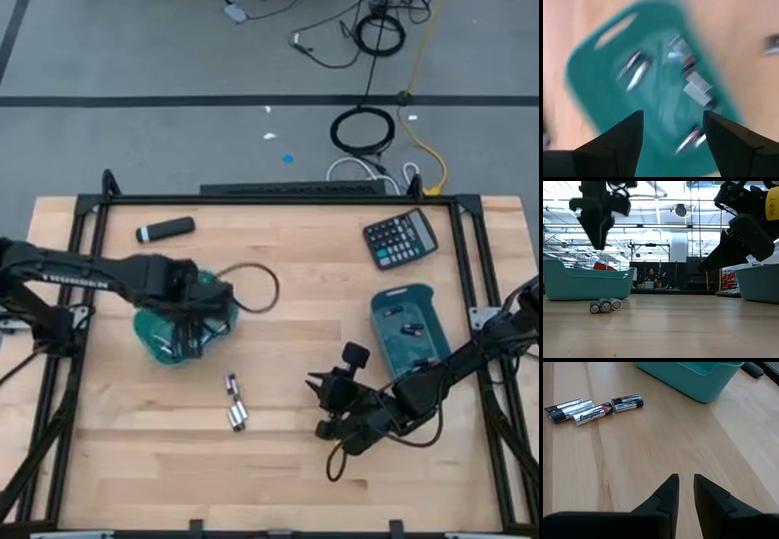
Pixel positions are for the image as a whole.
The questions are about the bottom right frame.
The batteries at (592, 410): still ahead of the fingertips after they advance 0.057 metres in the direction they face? Yes
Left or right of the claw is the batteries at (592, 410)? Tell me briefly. Measured against the claw, the batteries at (592, 410) lies left.
